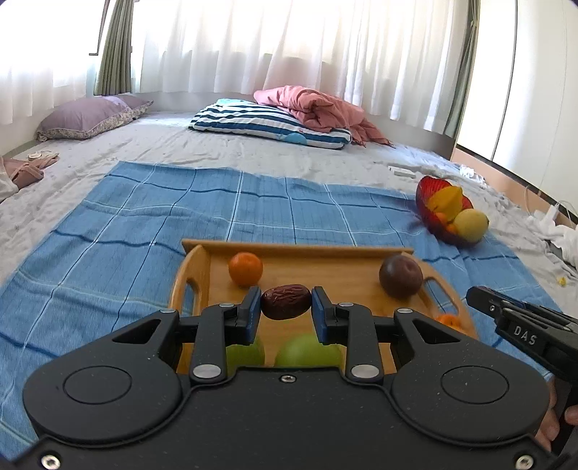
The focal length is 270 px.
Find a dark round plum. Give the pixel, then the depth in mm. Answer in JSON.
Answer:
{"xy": [401, 277], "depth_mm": 333}

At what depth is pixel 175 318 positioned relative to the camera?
87mm

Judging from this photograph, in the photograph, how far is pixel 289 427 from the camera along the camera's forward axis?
4.3cm

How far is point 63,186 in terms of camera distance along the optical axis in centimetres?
46.8

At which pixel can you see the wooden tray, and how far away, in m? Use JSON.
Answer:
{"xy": [300, 251], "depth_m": 0.390}

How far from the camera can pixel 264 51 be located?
4.384ft

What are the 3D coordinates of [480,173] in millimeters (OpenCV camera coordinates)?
(1148, -323, 1284)

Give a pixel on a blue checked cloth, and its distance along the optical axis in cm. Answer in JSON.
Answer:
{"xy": [145, 224], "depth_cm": 39.5}

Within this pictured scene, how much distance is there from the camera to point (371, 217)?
0.563 metres

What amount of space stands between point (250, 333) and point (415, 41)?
1953 millimetres

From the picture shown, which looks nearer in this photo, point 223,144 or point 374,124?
point 223,144

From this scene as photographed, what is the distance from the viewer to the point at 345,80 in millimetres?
1468

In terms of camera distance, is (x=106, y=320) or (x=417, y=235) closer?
(x=106, y=320)

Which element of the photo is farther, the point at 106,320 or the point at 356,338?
the point at 106,320

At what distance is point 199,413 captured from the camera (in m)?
0.045

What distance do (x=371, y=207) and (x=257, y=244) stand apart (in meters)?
0.336

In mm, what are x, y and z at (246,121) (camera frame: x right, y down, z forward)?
(-172, -437, 1044)

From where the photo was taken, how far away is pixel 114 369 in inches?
2.05

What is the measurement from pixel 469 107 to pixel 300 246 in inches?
67.76

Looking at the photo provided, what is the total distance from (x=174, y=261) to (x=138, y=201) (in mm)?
188
